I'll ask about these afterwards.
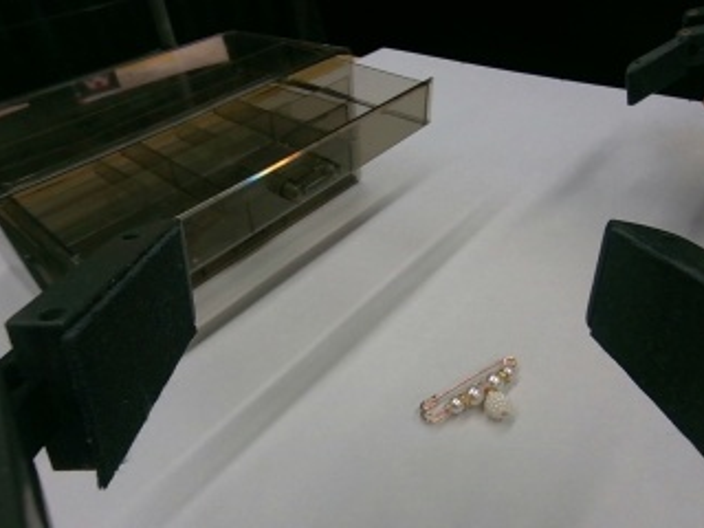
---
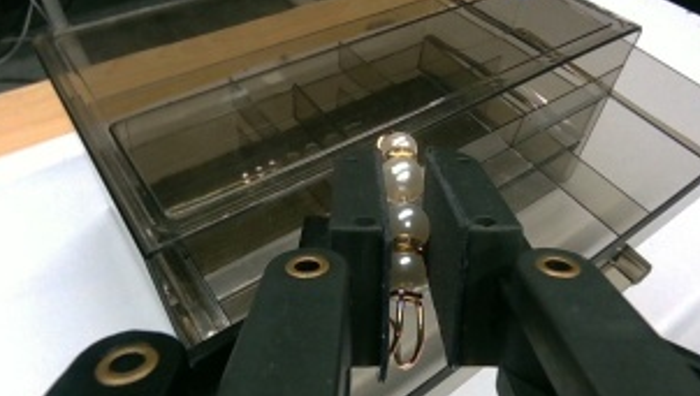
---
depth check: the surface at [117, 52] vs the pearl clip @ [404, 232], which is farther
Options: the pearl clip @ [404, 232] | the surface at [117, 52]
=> the surface at [117, 52]
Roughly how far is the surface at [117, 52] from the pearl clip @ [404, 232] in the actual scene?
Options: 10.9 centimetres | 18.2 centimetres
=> 18.2 centimetres
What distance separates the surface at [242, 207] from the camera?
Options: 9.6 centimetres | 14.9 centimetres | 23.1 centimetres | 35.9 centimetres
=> 14.9 centimetres
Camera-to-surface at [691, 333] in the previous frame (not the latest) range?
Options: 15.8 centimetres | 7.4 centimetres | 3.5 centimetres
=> 7.4 centimetres
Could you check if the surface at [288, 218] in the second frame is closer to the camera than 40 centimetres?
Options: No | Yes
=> Yes
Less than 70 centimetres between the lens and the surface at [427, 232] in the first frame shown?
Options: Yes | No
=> Yes
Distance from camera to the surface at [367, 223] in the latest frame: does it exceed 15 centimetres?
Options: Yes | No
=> No
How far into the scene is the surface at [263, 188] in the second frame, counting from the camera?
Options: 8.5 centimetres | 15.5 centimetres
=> 15.5 centimetres
